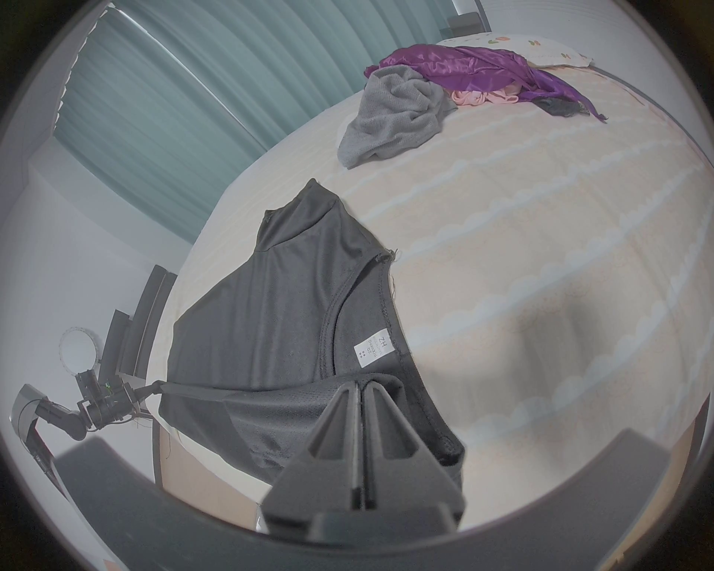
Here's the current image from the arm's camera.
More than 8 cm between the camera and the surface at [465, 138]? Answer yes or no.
Yes
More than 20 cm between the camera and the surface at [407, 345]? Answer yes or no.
No
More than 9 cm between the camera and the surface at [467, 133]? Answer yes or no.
Yes
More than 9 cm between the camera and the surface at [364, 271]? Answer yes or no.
Yes
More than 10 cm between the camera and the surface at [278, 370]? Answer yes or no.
Yes
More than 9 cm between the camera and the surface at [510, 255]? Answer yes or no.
Yes
